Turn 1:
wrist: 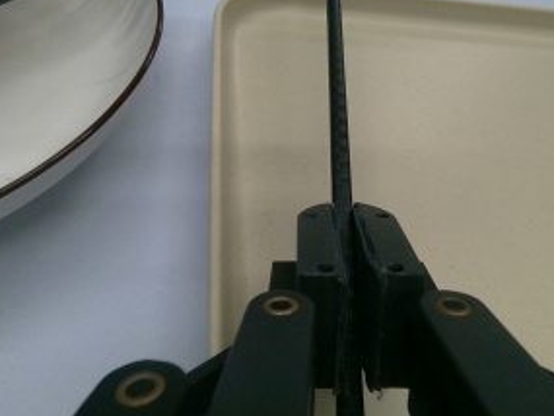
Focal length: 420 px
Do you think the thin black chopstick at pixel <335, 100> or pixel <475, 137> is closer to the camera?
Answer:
the thin black chopstick at pixel <335, 100>
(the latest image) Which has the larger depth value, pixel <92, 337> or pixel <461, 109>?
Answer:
pixel <461, 109>
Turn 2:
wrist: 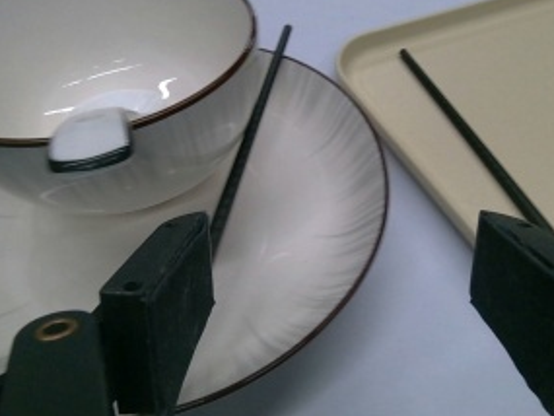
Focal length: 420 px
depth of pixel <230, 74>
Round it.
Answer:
5in
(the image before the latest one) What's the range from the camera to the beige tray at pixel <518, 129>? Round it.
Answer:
7in
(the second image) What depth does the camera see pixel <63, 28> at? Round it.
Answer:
7in
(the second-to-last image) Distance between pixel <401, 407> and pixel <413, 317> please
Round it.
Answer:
1in
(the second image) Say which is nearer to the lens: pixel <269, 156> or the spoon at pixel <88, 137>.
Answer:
the spoon at pixel <88, 137>
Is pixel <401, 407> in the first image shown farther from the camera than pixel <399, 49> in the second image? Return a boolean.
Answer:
false
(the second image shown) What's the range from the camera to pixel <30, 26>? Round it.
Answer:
7in
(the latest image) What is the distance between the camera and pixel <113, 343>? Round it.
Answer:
3in
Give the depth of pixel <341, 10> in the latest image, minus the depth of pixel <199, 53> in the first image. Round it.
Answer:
5in
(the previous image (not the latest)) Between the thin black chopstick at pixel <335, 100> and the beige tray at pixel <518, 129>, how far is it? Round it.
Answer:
4in
